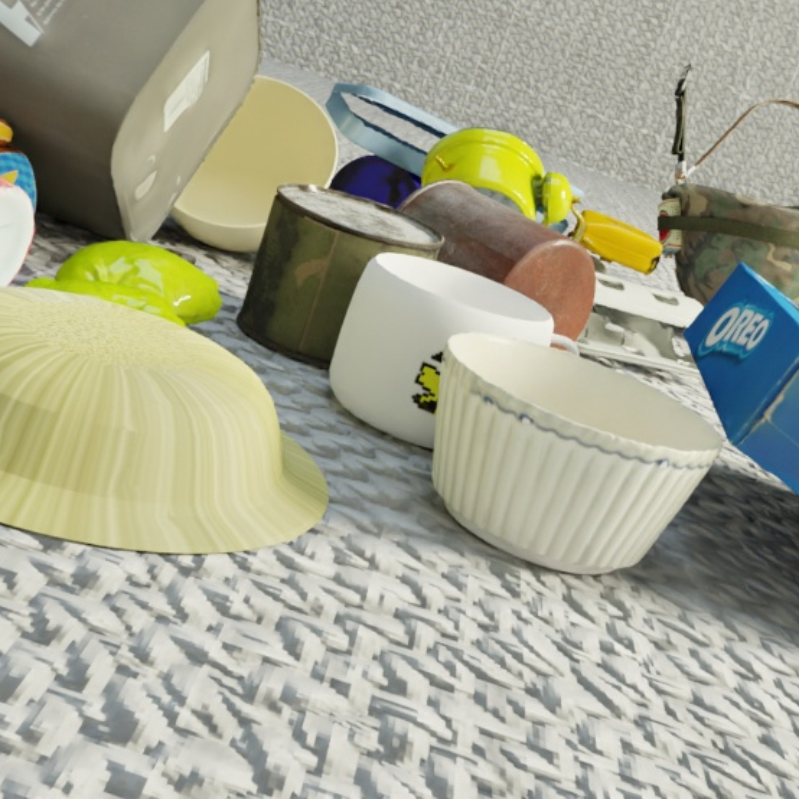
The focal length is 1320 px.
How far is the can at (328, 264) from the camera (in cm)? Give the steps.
Opposite edges: (366, 198), (313, 364)
True span ≈ 9.0 cm
Span in the image = √((366 - 313)² + (364 - 198)²) = 174 px
Distance from the camera = focal length · true span / span in the image = 1320 · 9.0 / 174 = 68.3 cm
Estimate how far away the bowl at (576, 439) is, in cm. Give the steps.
Opposite edges: (441, 370), (715, 461)
True span ≈ 11.4 cm
Span in the image = √((715 - 441)² + (461 - 370)²) = 289 px
Distance from the camera = focal length · true span / span in the image = 1320 · 11.4 / 289 = 52.1 cm
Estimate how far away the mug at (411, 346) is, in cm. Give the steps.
Opposite edges: (362, 271), (577, 352)
True span ≈ 10.7 cm
Span in the image = √((577 - 362)² + (352 - 271)²) = 230 px
Distance from the camera = focal length · true span / span in the image = 1320 · 10.7 / 230 = 61.4 cm
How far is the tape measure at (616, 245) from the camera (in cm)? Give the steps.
Opposite edges: (575, 225), (660, 258)
True span ≈ 6.7 cm
Span in the image = √((660 - 575)² + (258 - 225)²) = 91 px
Distance from the camera = focal length · true span / span in the image = 1320 · 6.7 / 91 = 97.2 cm
